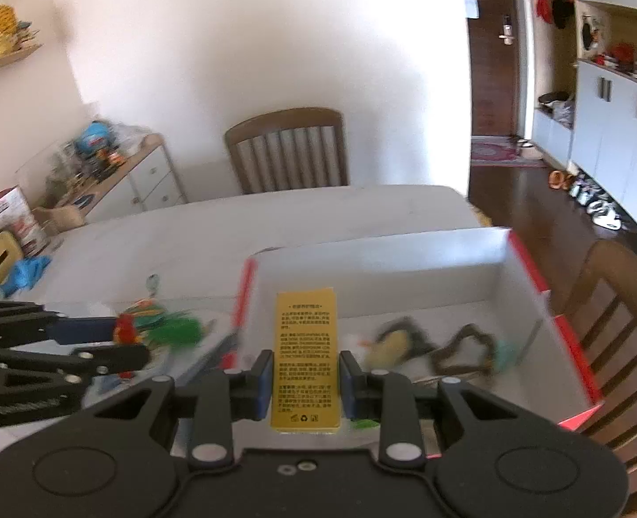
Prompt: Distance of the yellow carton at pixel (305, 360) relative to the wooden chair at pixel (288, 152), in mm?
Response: I get 1199 millimetres.

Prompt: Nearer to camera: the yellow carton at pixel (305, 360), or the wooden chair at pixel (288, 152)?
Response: It's the yellow carton.

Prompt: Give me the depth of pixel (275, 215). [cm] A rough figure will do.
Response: 60 centimetres.

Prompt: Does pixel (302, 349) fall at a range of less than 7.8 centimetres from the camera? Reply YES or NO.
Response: NO.

